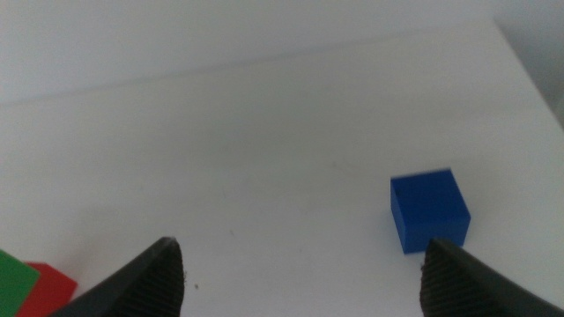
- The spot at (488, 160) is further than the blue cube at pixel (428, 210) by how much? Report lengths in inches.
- 3.1 inches
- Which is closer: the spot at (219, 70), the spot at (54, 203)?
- the spot at (54, 203)
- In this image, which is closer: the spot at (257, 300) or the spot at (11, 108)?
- the spot at (257, 300)
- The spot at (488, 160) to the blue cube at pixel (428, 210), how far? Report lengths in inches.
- 4.9 inches
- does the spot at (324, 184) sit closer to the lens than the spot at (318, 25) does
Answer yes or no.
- yes
